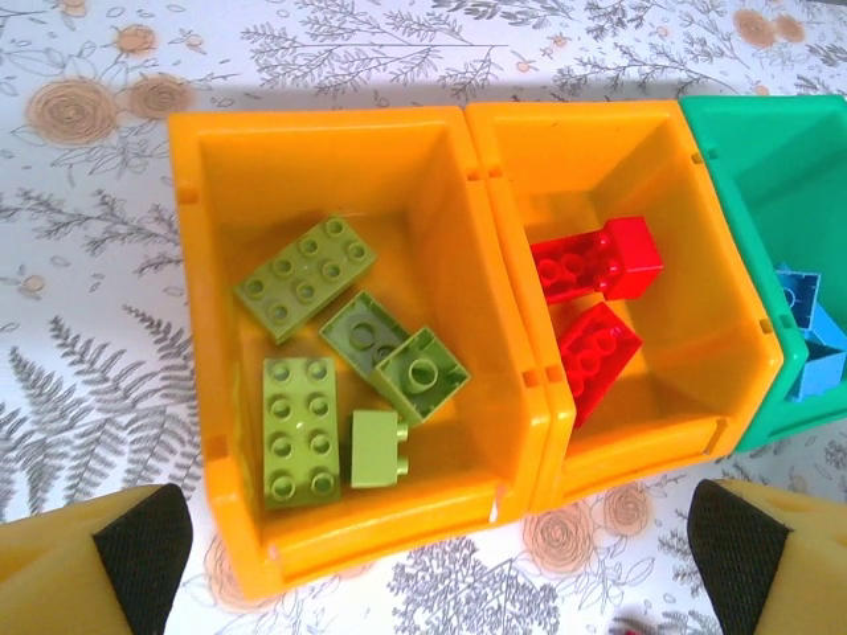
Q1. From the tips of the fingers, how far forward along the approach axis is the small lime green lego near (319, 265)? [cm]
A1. Looks like 16.4 cm.

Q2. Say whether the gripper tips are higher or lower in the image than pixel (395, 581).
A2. The gripper tips are higher in the image.

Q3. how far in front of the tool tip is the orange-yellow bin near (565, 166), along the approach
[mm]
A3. 219 mm from the fingertips.

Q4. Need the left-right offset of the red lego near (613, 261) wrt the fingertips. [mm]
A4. It comes to 89 mm right.

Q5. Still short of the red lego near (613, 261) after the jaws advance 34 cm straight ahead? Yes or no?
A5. no

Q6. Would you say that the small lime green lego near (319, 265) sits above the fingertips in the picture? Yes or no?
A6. Yes.

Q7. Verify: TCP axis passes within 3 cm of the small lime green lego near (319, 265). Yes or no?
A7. no

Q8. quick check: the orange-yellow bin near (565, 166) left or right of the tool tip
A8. Confirmed: right.

